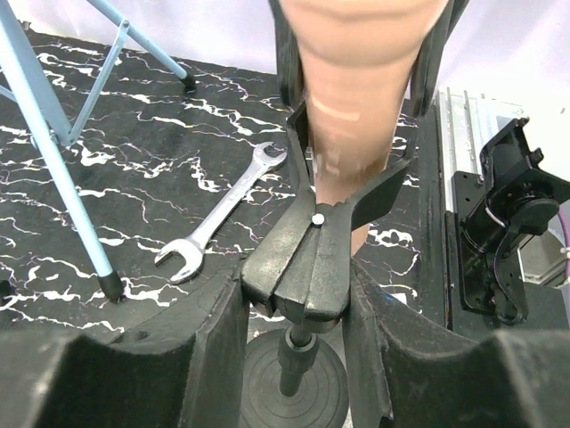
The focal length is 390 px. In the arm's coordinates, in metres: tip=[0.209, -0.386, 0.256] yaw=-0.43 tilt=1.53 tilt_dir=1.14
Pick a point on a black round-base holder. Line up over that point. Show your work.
Black round-base holder: at (315, 407)
Where the gripper would land: (295, 263)
Gap right in the picture ≈ 0.039 m
Gap up in the picture ≈ -0.005 m
Picture right, in the arm's axes = (cos(yaw), sin(yaw)) = (cos(-0.43), sin(-0.43)) = (0.909, -0.417)
Picture up, in the arm's axes = (-sin(yaw), cos(yaw)) = (0.417, 0.909)
Move = gap right * picture right + gap up * picture up = 0.039 * (0.909, -0.417) + (-0.005) * (0.417, 0.909) = (0.033, -0.021) m
Target = tip + move = (0.209, -0.386) + (0.033, -0.021) = (0.242, -0.407) m
Length of the move = sqrt(0.033^2 + (-0.021)^2) = 0.039 m
Lined up already (within 0.02 m)? 0.039 >= 0.02, so no
